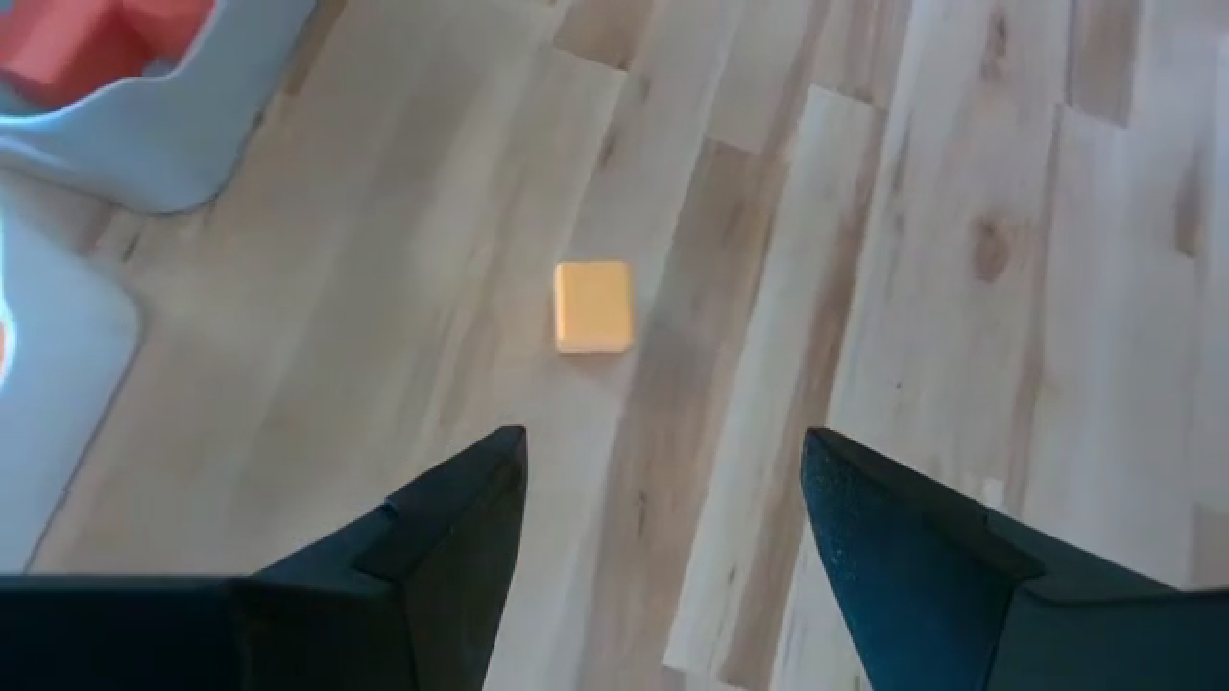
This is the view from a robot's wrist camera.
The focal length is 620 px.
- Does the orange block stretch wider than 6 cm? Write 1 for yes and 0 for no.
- 0
